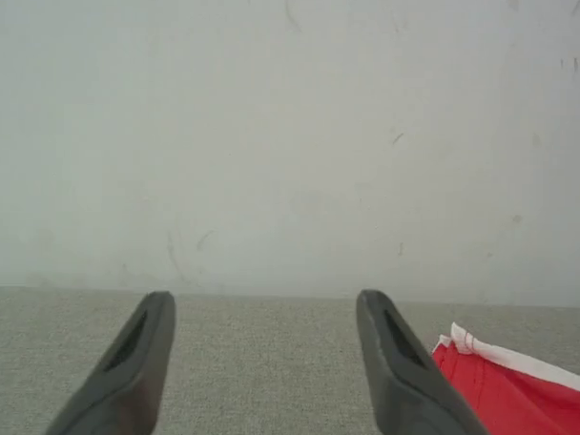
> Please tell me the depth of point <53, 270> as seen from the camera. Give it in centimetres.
54.3 cm
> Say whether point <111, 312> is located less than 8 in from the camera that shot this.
no
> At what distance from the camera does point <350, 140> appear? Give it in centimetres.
48.6 cm
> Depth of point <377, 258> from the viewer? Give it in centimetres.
54.6 cm
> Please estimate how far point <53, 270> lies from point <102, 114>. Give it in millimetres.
201 mm
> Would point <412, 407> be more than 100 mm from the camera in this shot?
no
